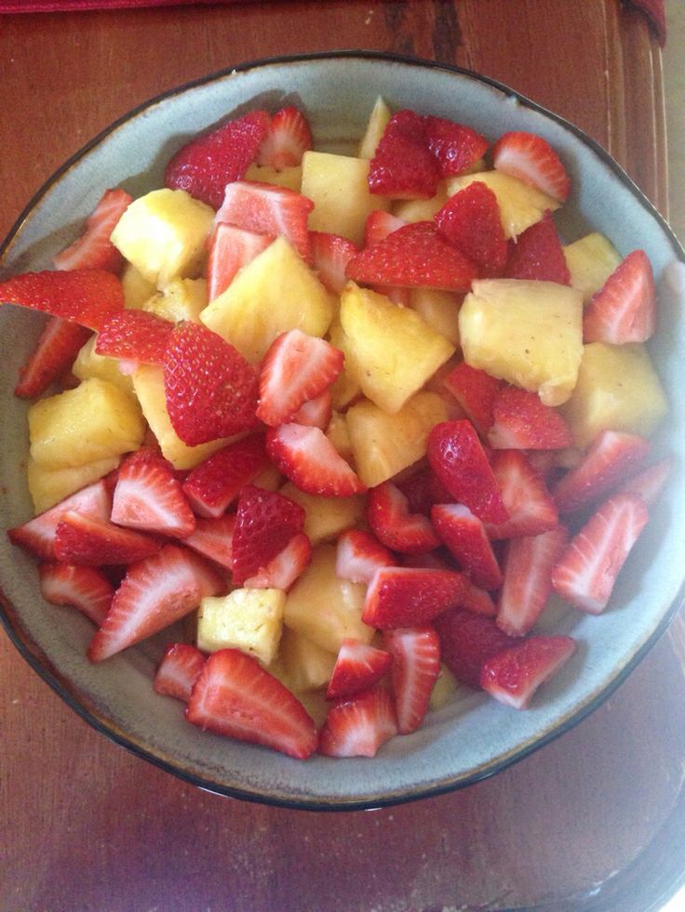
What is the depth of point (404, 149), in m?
0.34
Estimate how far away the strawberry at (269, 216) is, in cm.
33.8
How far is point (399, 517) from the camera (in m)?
0.33
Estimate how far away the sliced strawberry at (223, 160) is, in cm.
35.2
